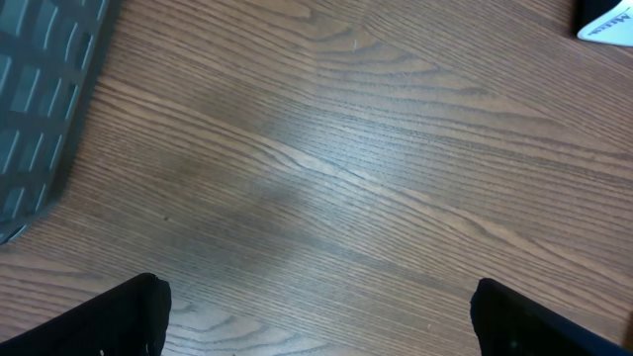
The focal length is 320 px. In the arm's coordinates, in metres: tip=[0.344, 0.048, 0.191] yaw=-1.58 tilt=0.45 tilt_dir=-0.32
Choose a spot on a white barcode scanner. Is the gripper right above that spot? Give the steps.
White barcode scanner: pixel (605, 15)
Spot straight below the gripper: (284, 210)
Error right in the picture: about 0.282 m
Error up in the picture: about 0.176 m
Picture right, in the arm's axes = (cos(yaw), sin(yaw)) = (cos(-1.58), sin(-1.58)) = (-0.009, -1.000)
Picture up, in the arm's axes = (-sin(yaw), cos(yaw)) = (1.000, -0.009)
Move = error right * picture right + error up * picture up = 0.282 * (-0.009, -1.000) + 0.176 * (1.000, -0.009) = (0.173, -0.284) m
Goal = tip + move = (0.344, 0.048) + (0.173, -0.284) = (0.517, -0.236) m
Length of the move = sqrt(0.173^2 + (-0.284)^2) = 0.333 m
Lined up (within 0.02 m)? 0.333 >= 0.02, so no
